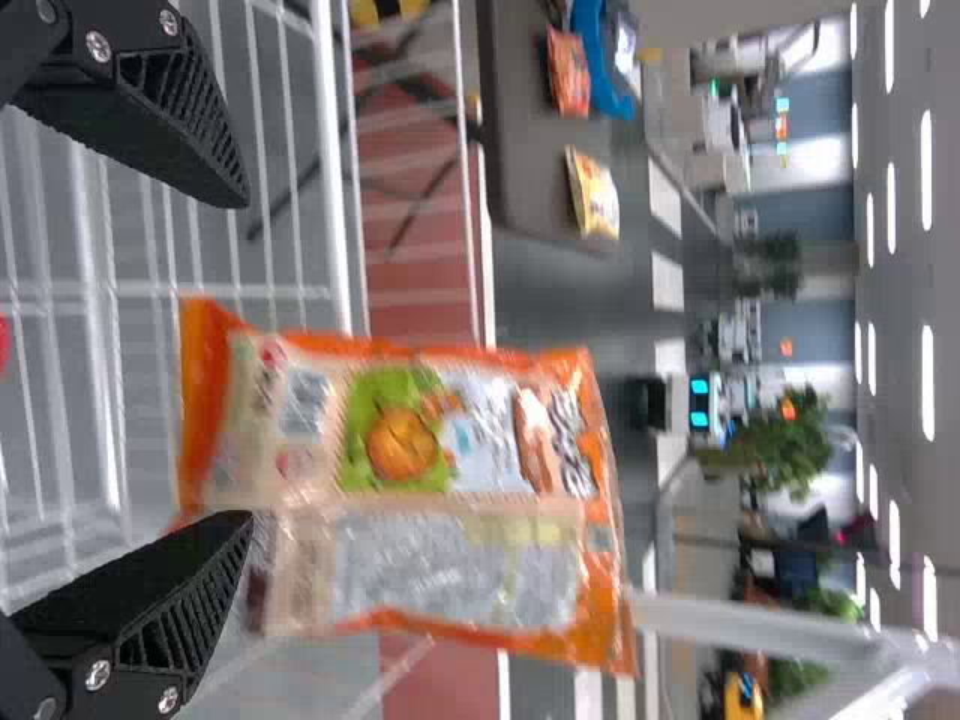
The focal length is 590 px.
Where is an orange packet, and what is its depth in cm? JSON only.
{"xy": [567, 72], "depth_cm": 123.3}
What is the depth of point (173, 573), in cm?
12.2
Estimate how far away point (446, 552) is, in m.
0.26
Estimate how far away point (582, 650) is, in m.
0.26
